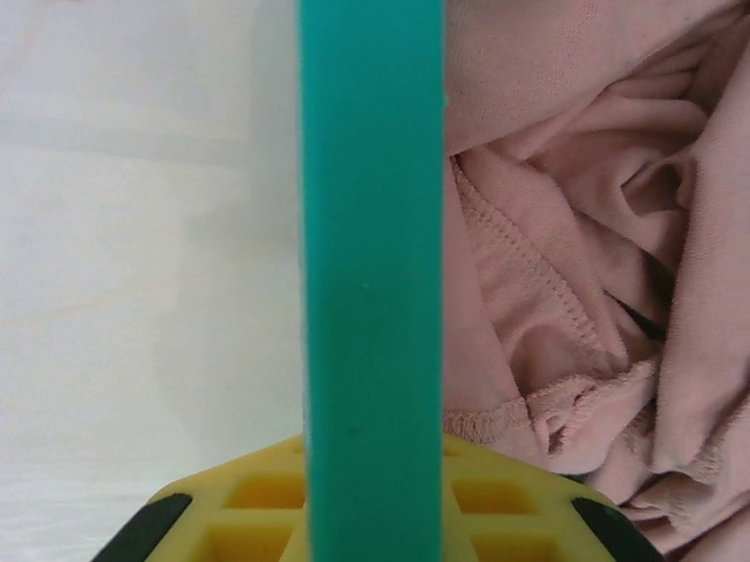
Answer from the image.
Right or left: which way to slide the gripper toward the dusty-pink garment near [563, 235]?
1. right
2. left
1
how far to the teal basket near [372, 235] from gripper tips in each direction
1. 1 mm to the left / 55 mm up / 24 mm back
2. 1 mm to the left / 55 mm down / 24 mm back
1
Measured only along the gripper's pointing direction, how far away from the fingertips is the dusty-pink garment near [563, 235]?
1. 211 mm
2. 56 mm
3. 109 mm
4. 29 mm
2
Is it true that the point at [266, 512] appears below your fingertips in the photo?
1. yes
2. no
1
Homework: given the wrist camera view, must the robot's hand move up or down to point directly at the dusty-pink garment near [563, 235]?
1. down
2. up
2
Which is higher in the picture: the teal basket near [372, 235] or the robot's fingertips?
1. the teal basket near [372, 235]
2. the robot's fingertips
1
